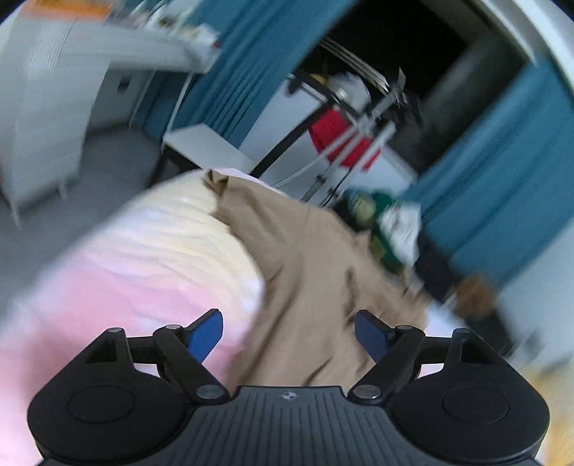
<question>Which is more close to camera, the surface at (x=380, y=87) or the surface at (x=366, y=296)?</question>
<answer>The surface at (x=366, y=296) is in front.</answer>
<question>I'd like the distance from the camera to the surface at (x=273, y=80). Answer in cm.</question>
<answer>144.6 cm.</answer>
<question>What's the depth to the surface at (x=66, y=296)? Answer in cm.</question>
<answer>I'd estimate 19.5 cm.</answer>
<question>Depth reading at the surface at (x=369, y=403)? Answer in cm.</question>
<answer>Close to 5.5 cm.</answer>
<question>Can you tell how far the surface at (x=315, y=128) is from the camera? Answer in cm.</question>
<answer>It's about 121.9 cm away.</answer>
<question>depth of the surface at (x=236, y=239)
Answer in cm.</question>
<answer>Somewhere near 39.8 cm.</answer>
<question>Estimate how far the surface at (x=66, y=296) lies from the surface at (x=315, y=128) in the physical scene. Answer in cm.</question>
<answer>Somewhere around 125.7 cm.</answer>
